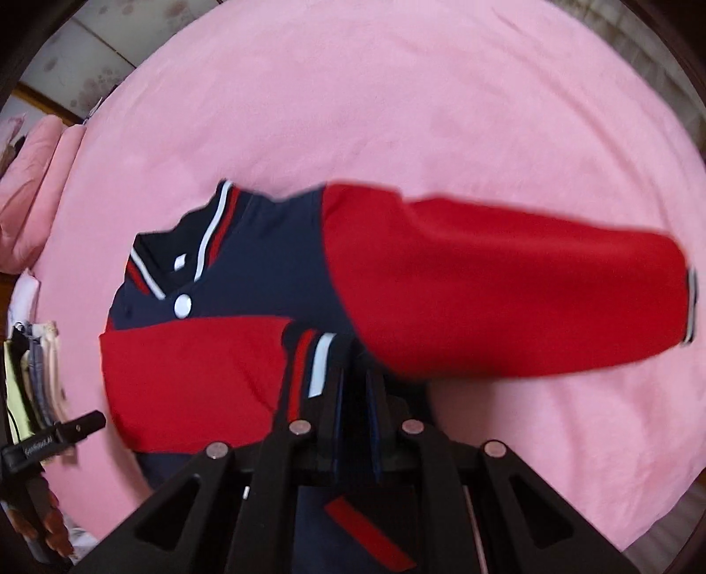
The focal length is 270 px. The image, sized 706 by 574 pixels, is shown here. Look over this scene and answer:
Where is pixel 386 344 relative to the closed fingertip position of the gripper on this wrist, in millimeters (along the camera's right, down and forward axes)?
(15, -17, 6)

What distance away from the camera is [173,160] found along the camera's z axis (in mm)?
234

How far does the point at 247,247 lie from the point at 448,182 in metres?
0.136

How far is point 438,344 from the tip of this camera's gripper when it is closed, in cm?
4.4

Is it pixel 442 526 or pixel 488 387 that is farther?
pixel 488 387

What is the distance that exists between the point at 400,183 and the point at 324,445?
0.151 metres

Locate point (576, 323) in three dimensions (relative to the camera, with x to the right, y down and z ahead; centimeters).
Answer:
(12.6, 1.0, 11.5)

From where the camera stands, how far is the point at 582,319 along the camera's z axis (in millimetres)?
114

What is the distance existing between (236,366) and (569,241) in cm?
20.8

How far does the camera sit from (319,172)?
6.89 inches

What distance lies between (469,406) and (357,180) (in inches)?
6.11

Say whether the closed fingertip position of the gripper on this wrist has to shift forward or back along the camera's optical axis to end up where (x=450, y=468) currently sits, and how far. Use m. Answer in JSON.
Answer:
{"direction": "back", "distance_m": 0.071}

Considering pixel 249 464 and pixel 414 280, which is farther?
pixel 414 280

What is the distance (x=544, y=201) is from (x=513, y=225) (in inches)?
1.43

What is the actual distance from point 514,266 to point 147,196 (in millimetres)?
369

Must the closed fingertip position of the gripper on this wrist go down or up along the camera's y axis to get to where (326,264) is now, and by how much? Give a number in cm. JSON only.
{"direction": "up", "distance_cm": 6.0}

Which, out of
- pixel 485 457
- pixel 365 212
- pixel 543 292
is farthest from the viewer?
pixel 365 212

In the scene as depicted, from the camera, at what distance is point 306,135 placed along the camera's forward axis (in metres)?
0.184

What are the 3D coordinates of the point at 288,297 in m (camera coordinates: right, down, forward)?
(-0.038, -0.004, 0.154)

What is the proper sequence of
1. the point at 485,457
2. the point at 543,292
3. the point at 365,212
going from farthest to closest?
the point at 365,212
the point at 543,292
the point at 485,457

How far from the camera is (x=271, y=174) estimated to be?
0.186 meters

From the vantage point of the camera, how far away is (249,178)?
0.629ft

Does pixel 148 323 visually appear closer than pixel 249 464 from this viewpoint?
No

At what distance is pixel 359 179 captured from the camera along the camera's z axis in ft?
0.545

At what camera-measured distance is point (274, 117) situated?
197 mm

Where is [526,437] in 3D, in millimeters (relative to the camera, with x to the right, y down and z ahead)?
(102, 79, 122)

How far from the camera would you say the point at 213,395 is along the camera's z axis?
0.145 m
